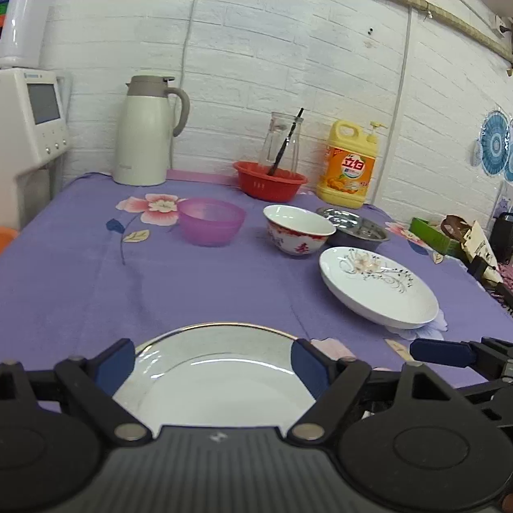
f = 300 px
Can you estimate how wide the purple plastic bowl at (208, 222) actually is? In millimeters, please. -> 87 millimeters
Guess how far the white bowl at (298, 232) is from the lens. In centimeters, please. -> 39.3 centimeters
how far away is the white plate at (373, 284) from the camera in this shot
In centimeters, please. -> 39.4 centimeters
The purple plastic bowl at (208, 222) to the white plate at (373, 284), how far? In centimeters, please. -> 24.7 centimeters
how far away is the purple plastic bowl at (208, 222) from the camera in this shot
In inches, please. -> 15.4 inches
